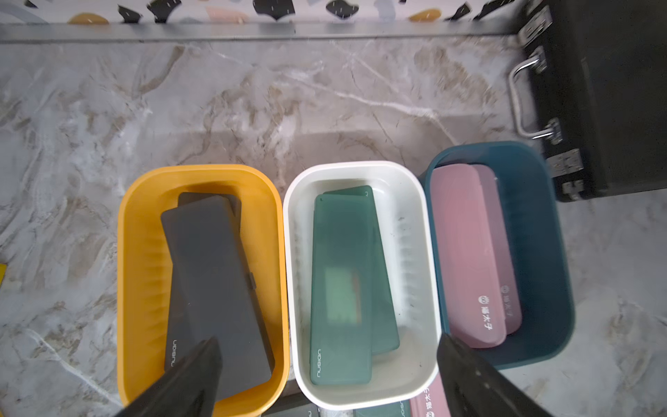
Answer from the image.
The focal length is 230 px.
the white bin near x=290, y=253 ahead of fingertips along the gripper's axis (millimetres)	144
end effector approach distance the yellow bin near x=126, y=275 (millimetres)	127
side shift to align with the blue bin near x=563, y=270 (millimetres; count right as positive)	268
sideways alignment to the yellow bin near x=126, y=275 (millimetres; count right as positive)	-209
lateral correction for the white bin near x=290, y=253 (millimetres; count right as positive)	-42
approach-axis distance from the fingertips to the blue bin near x=563, y=270 (millimetres)	151
